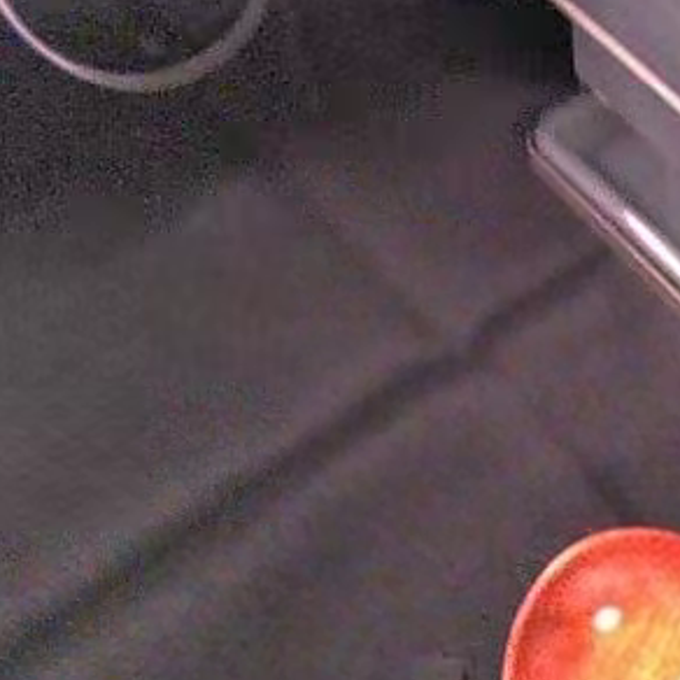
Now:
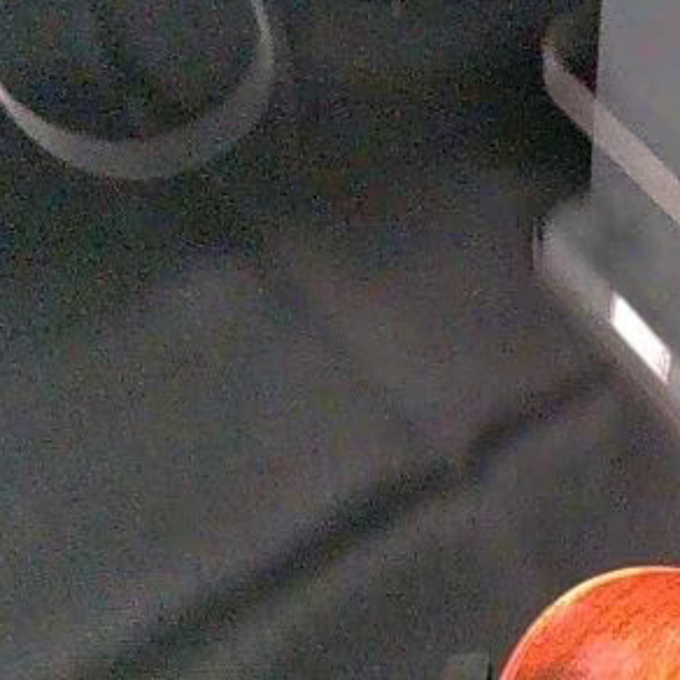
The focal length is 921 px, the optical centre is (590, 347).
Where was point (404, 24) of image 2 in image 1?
out of view
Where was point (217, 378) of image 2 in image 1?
[238, 283]
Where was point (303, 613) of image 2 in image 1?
[326, 486]
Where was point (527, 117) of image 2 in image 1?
[519, 23]
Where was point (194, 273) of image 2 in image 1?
[211, 189]
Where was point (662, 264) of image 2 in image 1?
[648, 151]
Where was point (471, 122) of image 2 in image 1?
[465, 31]
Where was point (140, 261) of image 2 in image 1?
[162, 182]
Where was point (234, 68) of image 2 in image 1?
out of view
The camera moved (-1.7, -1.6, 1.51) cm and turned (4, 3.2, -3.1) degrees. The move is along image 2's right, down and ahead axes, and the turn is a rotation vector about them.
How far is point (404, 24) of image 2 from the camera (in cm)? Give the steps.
In image 1: out of view, so can't triangulate
Estimated depth ~ 36.4 cm
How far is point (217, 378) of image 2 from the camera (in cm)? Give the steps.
In image 1: (238, 283)
Lens distortion: small
Without the rotation = (238, 283) rotated by (-4, -3.2, 3.1) degrees = (181, 326)
Disparity in y = 326 - 378 = -52 px
Pixels from centre = 326 - 347 = -21 px
Depth = (focal length * move down - pixels from centre * move ahead) / disparity = (921 * (-1.6) - (-21) * 1.51) / (-52) = (-1473.6 - (-31.71)) / (-52) = -1441.89 / (-52) = 27.7 cm
